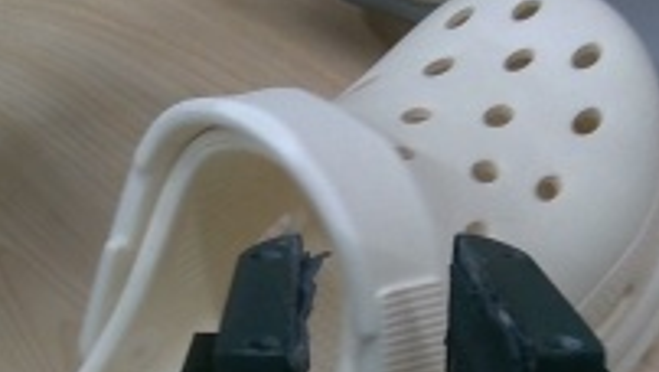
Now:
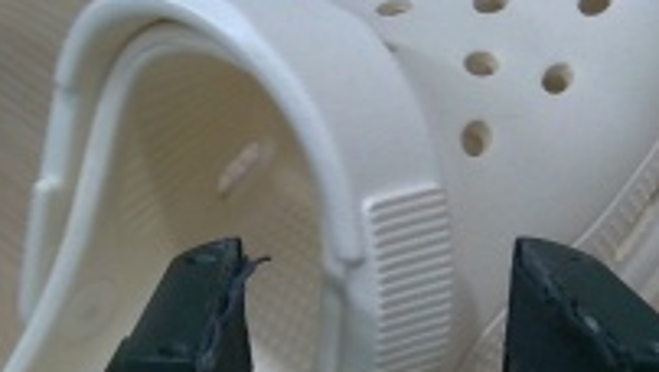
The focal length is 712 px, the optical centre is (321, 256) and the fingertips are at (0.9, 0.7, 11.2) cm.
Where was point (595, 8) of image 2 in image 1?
[586, 128]
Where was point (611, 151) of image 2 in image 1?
[590, 253]
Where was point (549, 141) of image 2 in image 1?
[538, 242]
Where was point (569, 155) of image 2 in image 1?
[554, 253]
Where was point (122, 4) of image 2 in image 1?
[192, 113]
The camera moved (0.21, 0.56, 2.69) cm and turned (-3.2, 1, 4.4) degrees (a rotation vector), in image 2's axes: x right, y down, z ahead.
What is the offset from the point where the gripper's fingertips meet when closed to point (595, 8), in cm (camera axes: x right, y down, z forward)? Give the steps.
Match in image 1: (586, 128)
Lens distortion: small
With the camera's turn undone = (586, 128) rotated by (3.2, -1, -4.4) degrees = (563, 68)
Parallax in y = 68 - 8 = 60 px
Pixels from centre = 68 - 256 = -188 px
Depth = (focal length · move down - pixels from centre · move ahead) / parallax = (712 · 0.56 - (-188) · 2.69) / 60 = (398.72 - (-505.72)) / 60 = 904.44 / 60 = 15.1 cm
Right of the camera = (x - centre x) · depth / focal length = (595 - 321) · 15.1 / 712 = 5.8 cm
Down from the camera = (y - centre y) · depth / focal length = (8 - 256) · 15.1 / 712 = -5.3 cm
Offset = (right, down, depth) - fingertips = (5.8, -5.3, 15.1) - (0.9, 0.7, 11.2) = (4.9, -6.0, 3.9) cm
Would closing now pinch that exact spot? no
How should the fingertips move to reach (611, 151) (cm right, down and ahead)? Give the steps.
Match in image 1: (590, 253)
Lens distortion: small
With the camera's turn undone = (590, 253) rotated by (3.2, -1, -4.4) degrees = (574, 193)
Parallax in y = 193 - 151 = 42 px
Pixels from centre = 193 - 256 = -63 px
Depth = (focal length · move down - pixels from centre · move ahead) / parallax = (712 · 0.56 - (-63) · 2.69) / 42 = (398.72 - (-169.47)) / 42 = 568.19 / 42 = 13.5 cm
Right of the camera = (x - centre x) · depth / focal length = (611 - 321) · 13.5 / 712 = 5.5 cm
Down from the camera = (y - centre y) · depth / focal length = (151 - 256) · 13.5 / 712 = -2.0 cm
Offset = (right, down, depth) - fingertips = (5.5, -2.0, 13.5) - (0.9, 0.7, 11.2) = (4.6, -2.7, 2.3) cm
Would closing now pinch that exact spot? no
